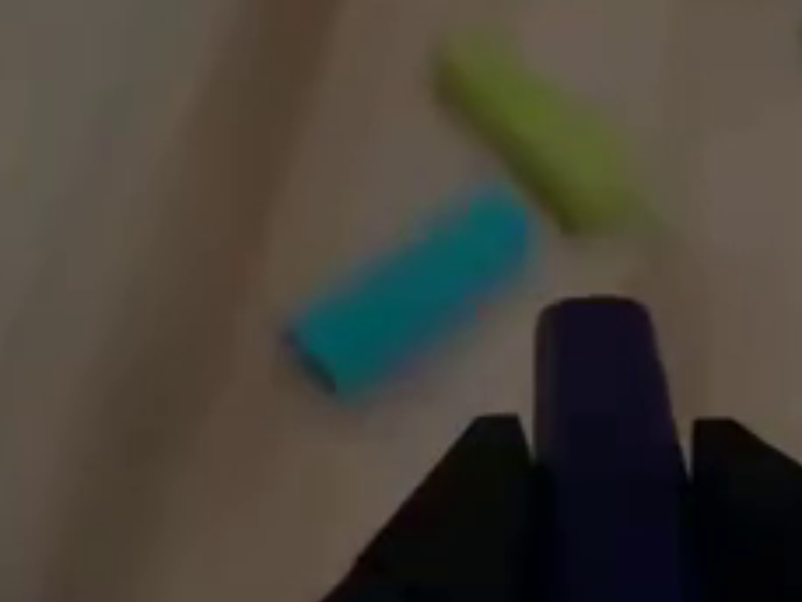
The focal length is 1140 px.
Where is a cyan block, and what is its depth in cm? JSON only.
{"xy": [415, 295], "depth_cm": 30.5}
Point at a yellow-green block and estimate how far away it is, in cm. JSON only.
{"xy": [548, 134], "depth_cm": 34.1}
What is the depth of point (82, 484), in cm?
27.1
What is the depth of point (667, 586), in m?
0.084
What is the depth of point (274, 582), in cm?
27.0
